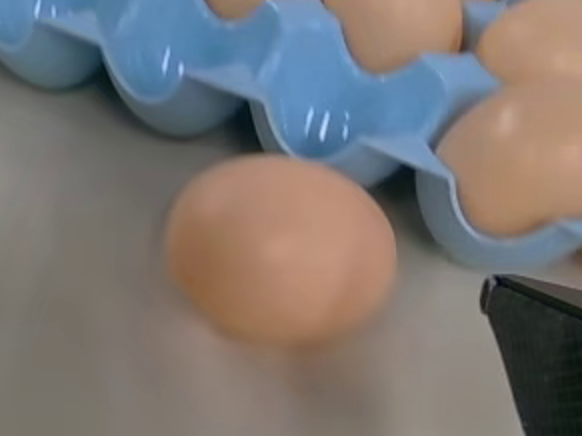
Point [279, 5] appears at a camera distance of 213 mm.
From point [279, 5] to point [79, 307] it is 98 mm.
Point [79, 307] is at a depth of 169 mm.
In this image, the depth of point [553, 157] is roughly 178 mm.
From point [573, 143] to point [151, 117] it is 105 mm.
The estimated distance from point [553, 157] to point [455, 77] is 36 mm.
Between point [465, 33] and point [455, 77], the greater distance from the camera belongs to point [465, 33].
